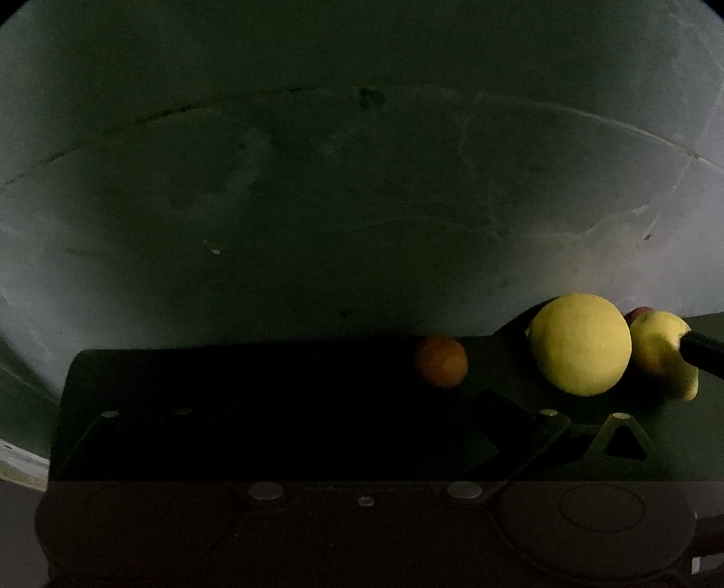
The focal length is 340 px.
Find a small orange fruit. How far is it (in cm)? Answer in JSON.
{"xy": [441, 361], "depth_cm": 15.6}
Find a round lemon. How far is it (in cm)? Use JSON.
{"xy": [580, 344], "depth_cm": 13.6}
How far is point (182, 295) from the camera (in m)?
0.162
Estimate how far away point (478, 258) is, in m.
0.150
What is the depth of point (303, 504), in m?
0.053
